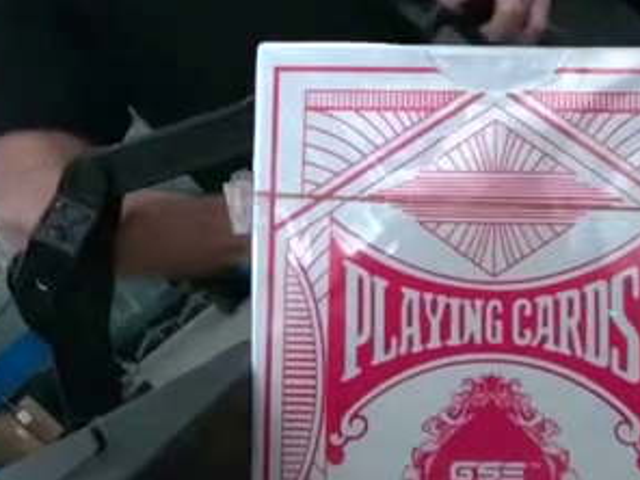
the spot at pixel (91, 16) observed depth (centimetres): 72.5
the spot at pixel (388, 96) depth (from camera) (centimetres): 9.1
the spot at pixel (394, 83) distance from viewpoint (centimetres): 9.0
